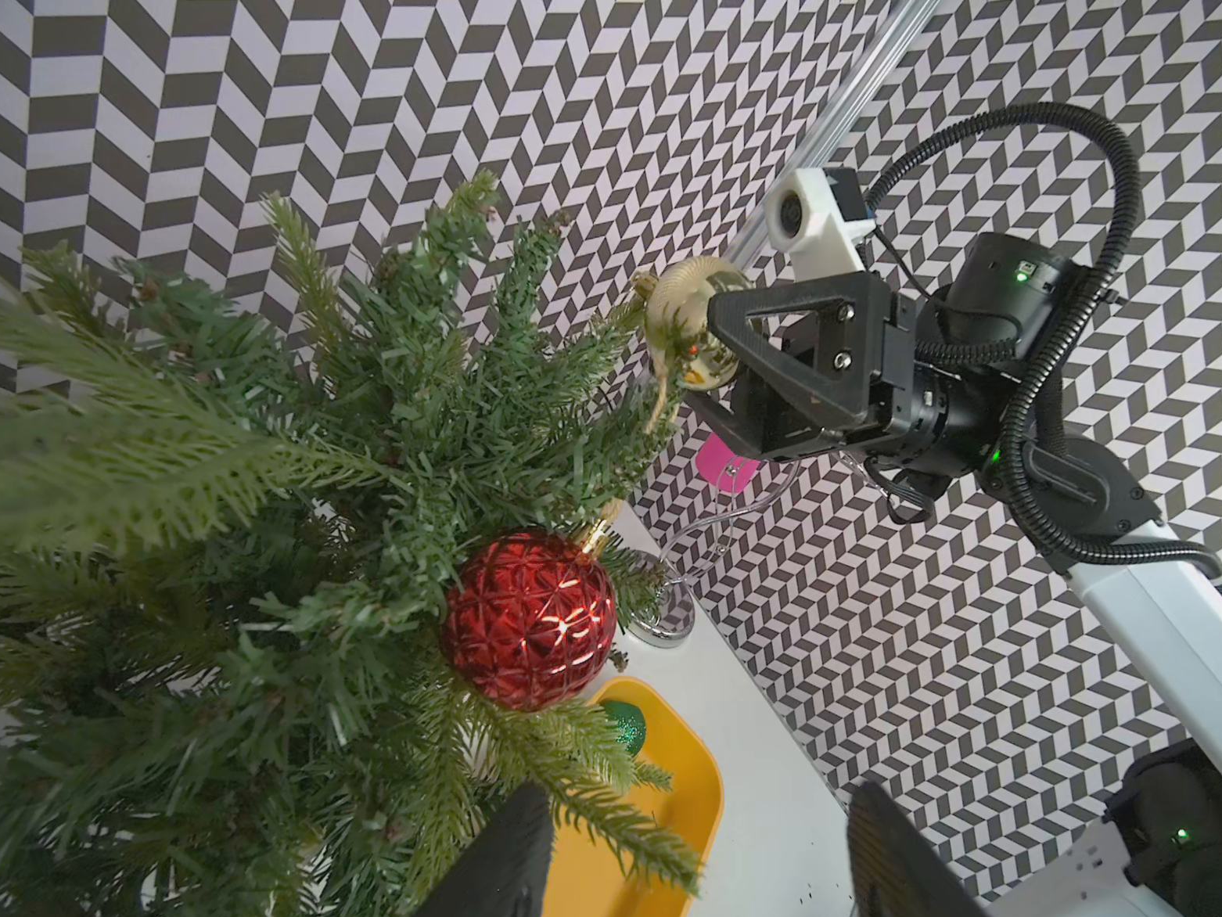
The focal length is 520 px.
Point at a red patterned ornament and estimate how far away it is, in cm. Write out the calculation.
Pixel: (529, 627)
Edge pixels: (469, 561), (593, 676)
Size in pixels = √((593 - 469)² + (676 - 561)²) = 169 px
Physical size ≈ 5.0 cm
Distance from the camera = focal length × physical size / size in pixels = 520 × 5.0 / 169 = 15.4 cm
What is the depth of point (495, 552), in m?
0.157
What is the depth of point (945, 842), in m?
0.725
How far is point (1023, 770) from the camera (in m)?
0.665
